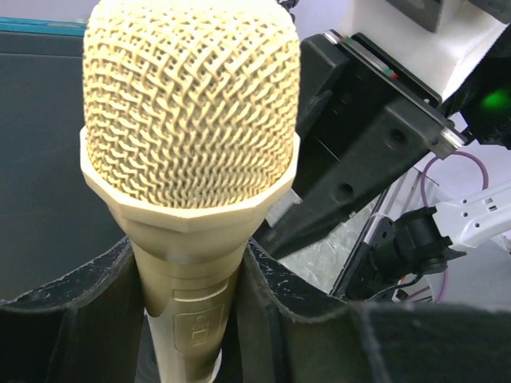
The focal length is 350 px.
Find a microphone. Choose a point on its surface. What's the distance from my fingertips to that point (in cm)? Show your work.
Where the fingertips would meet: pixel (193, 234), depth ~ 14.9 cm
Microphone: pixel (190, 141), depth ~ 5.9 cm
Ahead = object depth - fingertip depth = 5.9 - 14.9 = -9.0 cm
Right of the fingertips ~ 0.3 cm
Down from the fingertips ~ -2.6 cm
Total distance = sqrt(ahead**2 + right**2 + down**2) = sqrt((-9.0)**2 + 0.3**2 + (-2.6)**2) = 9.4 cm
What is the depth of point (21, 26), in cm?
25.5
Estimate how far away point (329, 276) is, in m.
0.559
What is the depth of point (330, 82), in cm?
15.8
